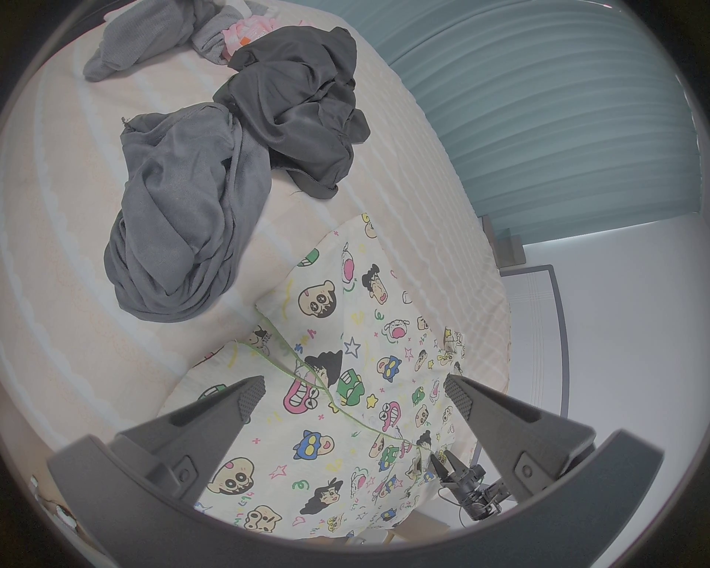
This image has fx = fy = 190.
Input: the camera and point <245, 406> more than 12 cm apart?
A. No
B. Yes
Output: A
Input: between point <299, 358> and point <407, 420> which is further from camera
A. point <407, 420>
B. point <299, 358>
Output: A
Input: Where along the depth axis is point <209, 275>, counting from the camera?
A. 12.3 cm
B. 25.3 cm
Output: A
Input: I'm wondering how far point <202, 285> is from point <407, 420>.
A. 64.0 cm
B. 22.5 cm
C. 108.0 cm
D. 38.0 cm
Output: D
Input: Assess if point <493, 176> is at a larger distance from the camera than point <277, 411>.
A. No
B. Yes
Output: B
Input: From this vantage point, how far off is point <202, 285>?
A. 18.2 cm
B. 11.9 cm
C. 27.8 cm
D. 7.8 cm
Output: B
